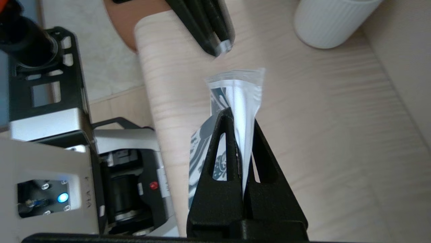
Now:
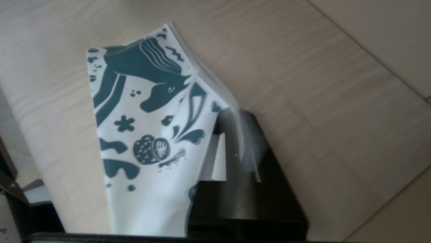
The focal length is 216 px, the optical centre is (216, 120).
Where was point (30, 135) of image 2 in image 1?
[170, 133]
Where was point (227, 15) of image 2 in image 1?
[346, 96]
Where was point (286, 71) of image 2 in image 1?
[381, 162]
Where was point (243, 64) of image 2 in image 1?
[350, 143]
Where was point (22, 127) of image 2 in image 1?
[163, 123]
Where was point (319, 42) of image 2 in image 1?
[413, 149]
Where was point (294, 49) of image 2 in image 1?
[393, 147]
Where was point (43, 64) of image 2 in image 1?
[191, 79]
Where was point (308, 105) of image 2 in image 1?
[393, 196]
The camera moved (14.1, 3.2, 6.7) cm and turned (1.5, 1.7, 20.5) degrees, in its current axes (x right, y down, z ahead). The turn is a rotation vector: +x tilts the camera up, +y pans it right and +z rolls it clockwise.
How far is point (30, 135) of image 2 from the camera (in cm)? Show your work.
Same point in image 1: (170, 133)
Lens distortion: small
Corrected for the turn = (170, 133) rotated by (-1.5, -1.7, -20.5) degrees = (172, 155)
Shift in x = 172 - 30 = 142 px
Pixels from centre = 172 - 216 = -44 px
Depth = (focal length × move right - pixels from centre × move ahead) / shift = (216 × 14.1 - (-44) × 6.7) / 142 = (3045.6 - (-294.8)) / 142 = 3340.4 / 142 = 23.5 cm
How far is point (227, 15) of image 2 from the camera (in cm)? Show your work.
Same point in image 1: (346, 96)
Lens distortion: small
Corrected for the turn = (346, 96) rotated by (-1.5, -1.7, -20.5) degrees = (322, 60)
Shift in x = 322 - 227 = 95 px
Pixels from centre = 322 - 216 = 106 px
Depth = (focal length × move right - pixels from centre × move ahead) / shift = (216 × 14.1 - 106 × 6.7) / 95 = (3045.6 - 710.2) / 95 = 2335.4 / 95 = 24.6 cm
